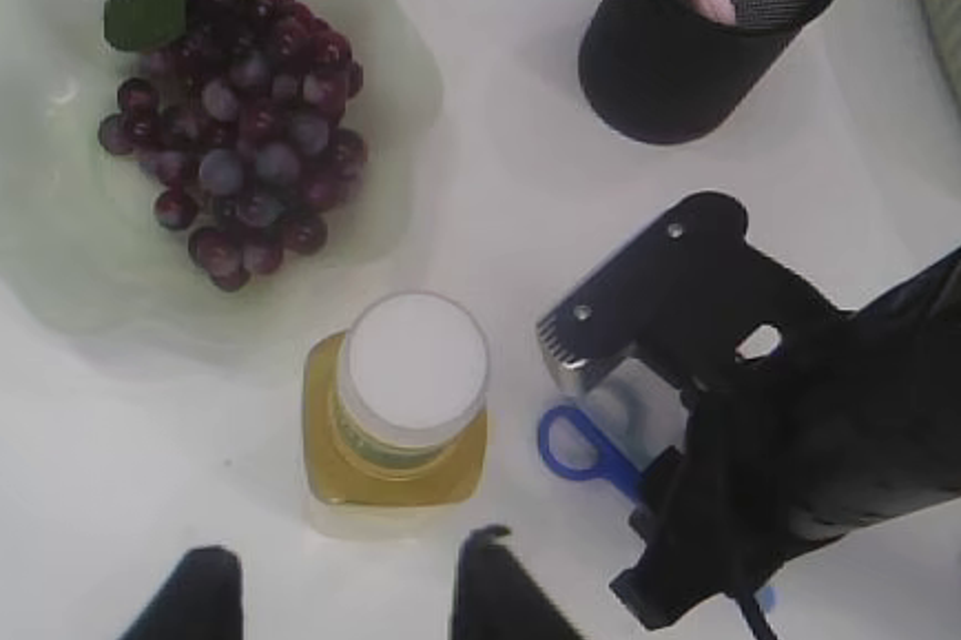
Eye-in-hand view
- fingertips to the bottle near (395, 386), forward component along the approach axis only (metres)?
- 0.155 metres
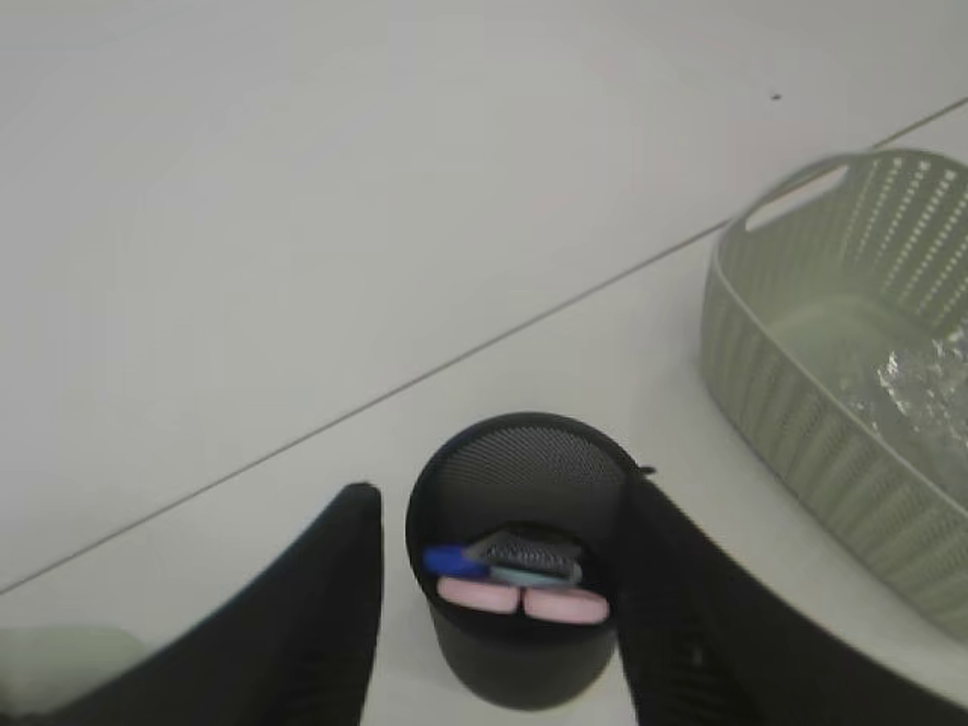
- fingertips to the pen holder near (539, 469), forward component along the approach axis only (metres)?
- 0.135 metres
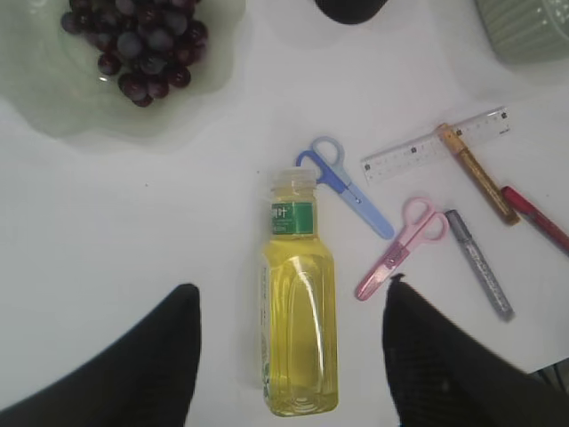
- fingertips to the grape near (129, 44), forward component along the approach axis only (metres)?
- 0.250 metres
